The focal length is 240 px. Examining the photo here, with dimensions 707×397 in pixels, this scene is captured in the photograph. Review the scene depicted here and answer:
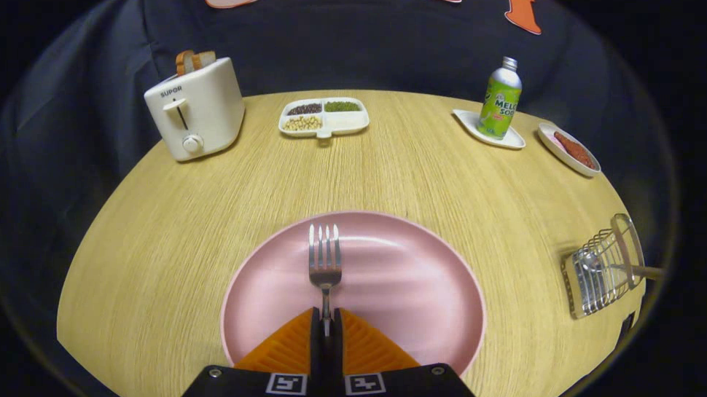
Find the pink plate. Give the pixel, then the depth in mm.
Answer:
[439,307], 179 mm

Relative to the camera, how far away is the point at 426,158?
1.159ft

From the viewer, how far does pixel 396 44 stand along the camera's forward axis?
0.518 m

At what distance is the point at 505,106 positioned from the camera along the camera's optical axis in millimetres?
344

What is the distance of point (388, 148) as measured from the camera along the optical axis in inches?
14.65

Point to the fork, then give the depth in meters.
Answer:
[325,260], 0.191 meters

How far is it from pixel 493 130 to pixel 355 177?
313 millimetres

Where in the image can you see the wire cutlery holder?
[602, 275]

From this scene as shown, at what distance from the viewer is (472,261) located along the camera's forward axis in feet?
0.731

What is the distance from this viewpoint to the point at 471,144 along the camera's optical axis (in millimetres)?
395

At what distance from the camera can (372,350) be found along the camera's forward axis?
8.9 centimetres

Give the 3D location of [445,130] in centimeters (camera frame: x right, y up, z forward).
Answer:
(18.3, 15.5, 42.9)

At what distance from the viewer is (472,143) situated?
397mm

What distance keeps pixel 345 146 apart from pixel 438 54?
48.0cm

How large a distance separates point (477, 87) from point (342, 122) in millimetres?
502

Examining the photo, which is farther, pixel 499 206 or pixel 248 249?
pixel 499 206

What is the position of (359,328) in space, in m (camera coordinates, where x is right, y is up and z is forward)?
(0.005, -0.081, 0.112)

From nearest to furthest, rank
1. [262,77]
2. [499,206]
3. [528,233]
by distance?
[528,233]
[499,206]
[262,77]

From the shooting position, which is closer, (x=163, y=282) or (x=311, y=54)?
(x=163, y=282)

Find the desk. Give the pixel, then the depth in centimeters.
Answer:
(423, 176), 32.1 centimeters

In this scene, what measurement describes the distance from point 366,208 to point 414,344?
0.571 feet
